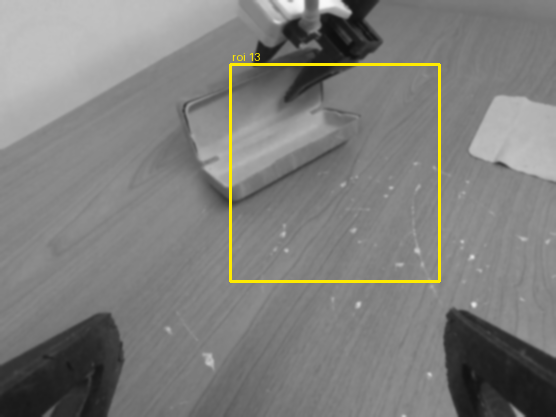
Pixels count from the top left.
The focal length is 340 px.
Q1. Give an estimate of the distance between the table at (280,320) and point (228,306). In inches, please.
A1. 1.5

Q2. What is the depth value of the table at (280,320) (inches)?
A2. 9.4

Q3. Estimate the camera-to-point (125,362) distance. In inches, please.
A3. 8.9

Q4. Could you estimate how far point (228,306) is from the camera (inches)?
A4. 9.8

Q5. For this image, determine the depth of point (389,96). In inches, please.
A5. 16.8

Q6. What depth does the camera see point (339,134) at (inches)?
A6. 13.3

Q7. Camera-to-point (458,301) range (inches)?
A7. 9.4

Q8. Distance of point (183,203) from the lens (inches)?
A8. 12.8

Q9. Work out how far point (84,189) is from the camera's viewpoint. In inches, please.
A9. 13.7

